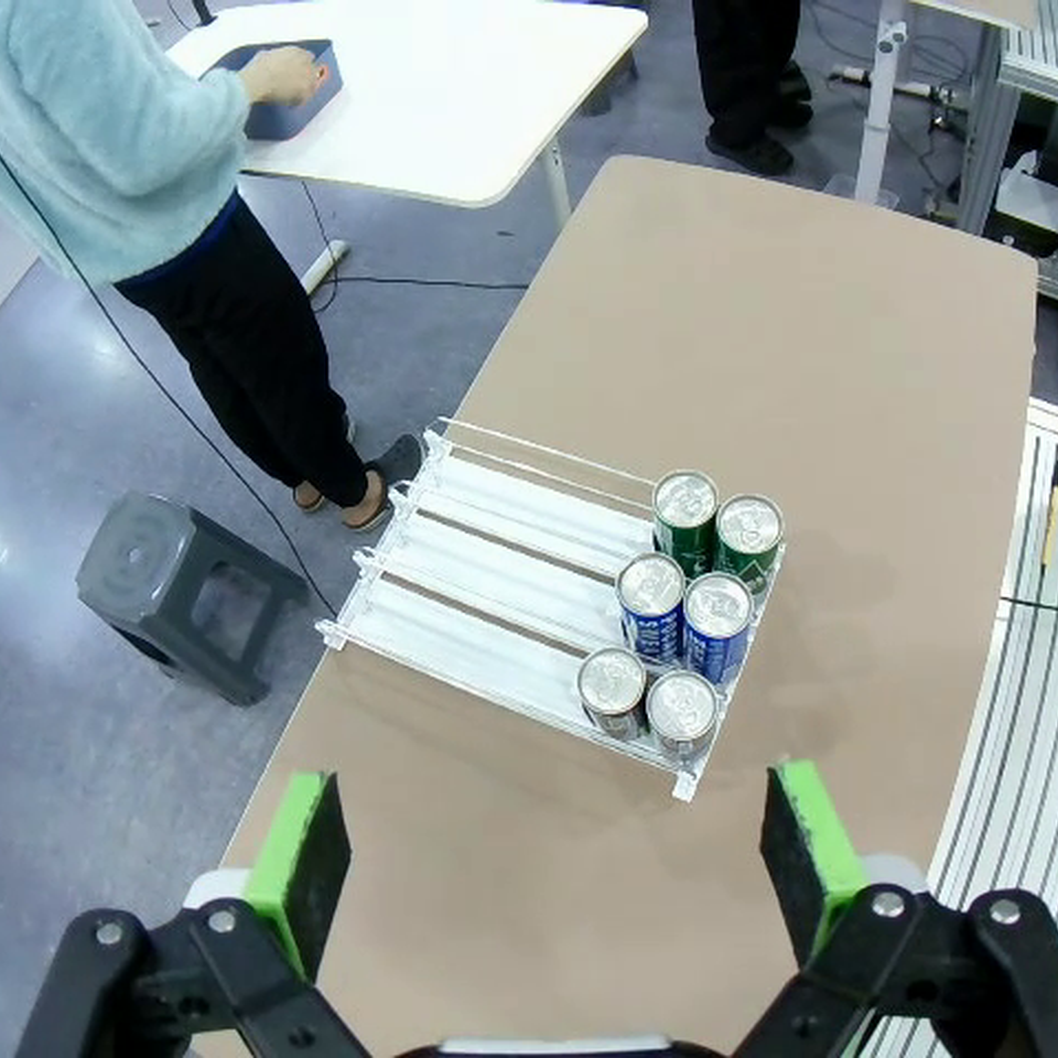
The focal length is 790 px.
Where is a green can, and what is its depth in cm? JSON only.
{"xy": [682, 497], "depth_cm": 61.4}
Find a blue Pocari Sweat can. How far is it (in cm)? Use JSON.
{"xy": [653, 583], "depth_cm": 58.5}
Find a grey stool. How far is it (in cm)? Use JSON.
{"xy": [153, 552], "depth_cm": 142.4}
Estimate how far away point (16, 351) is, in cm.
243.1
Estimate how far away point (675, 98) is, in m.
2.500
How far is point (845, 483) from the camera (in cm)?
75.4
